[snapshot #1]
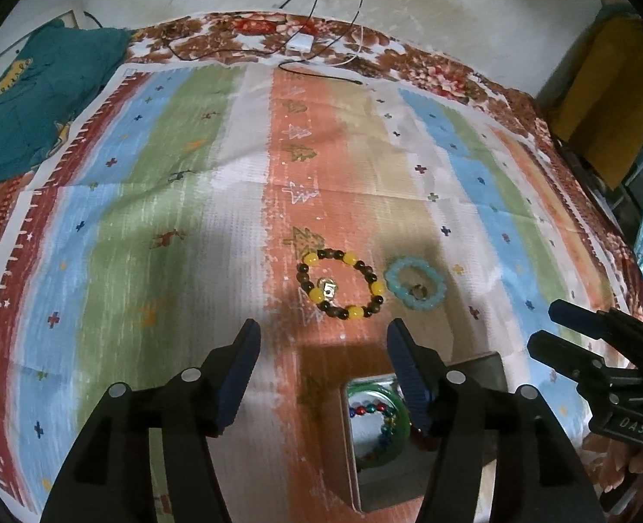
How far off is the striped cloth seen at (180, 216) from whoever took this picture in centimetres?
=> It's 25.0 centimetres away.
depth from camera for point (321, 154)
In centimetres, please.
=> Close to 34.6 centimetres.
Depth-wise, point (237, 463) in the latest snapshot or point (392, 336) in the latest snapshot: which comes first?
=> Point (392, 336) in the latest snapshot is nearer the lens.
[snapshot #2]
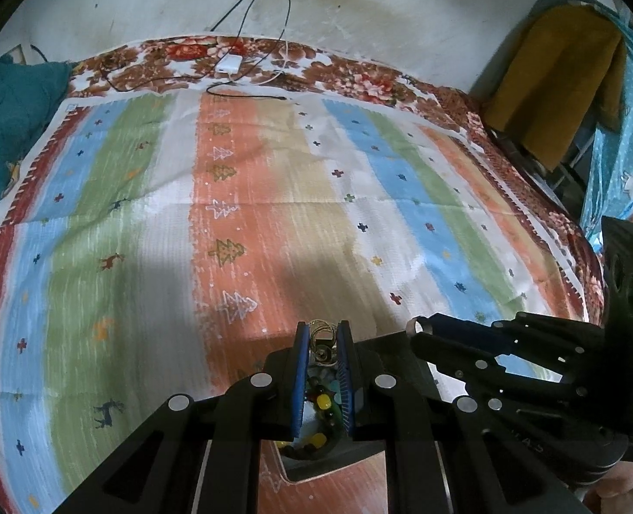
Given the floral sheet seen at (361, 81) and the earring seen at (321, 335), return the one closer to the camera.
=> The nearer one is the earring.
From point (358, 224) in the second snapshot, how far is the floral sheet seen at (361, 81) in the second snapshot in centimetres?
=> My estimate is 70.6 centimetres.
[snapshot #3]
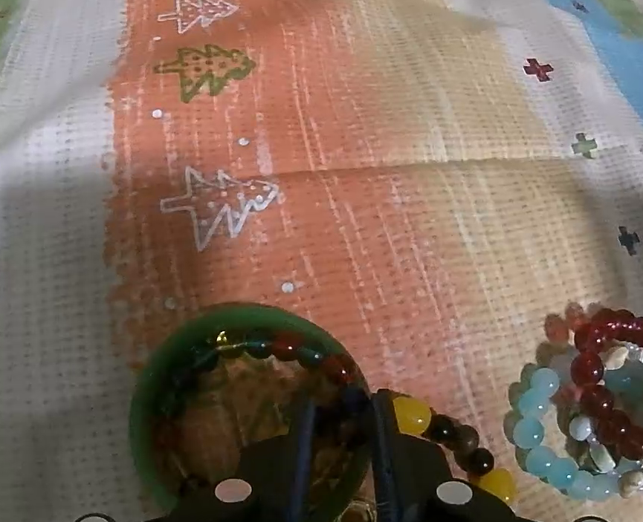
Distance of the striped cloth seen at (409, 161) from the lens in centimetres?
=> Close to 18.9 centimetres.
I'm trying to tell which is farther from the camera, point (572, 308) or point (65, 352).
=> Point (572, 308) is more distant.
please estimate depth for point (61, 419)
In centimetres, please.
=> Approximately 12.0 centimetres.
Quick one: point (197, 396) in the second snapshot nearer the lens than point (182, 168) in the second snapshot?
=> yes
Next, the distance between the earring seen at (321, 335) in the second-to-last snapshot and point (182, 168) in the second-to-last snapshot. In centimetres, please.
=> Approximately 34.7 centimetres.
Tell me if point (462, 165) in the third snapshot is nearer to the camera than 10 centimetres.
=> no
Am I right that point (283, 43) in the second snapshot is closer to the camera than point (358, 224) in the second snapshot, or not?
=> no
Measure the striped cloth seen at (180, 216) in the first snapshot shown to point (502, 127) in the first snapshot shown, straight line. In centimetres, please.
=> Just about 100.0 centimetres.
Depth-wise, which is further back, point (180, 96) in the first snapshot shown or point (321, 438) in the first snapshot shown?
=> Point (180, 96) in the first snapshot shown is more distant.
